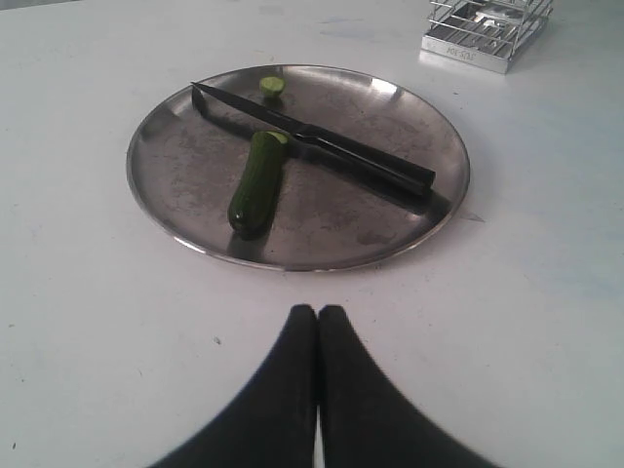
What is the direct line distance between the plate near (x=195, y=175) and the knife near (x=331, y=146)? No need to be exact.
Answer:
104 mm
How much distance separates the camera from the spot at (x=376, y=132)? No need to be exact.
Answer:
395 mm
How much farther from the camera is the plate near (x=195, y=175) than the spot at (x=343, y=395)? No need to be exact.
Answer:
269 mm
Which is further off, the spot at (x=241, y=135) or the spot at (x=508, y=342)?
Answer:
The spot at (x=241, y=135)
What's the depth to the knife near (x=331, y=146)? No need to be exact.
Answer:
364 mm
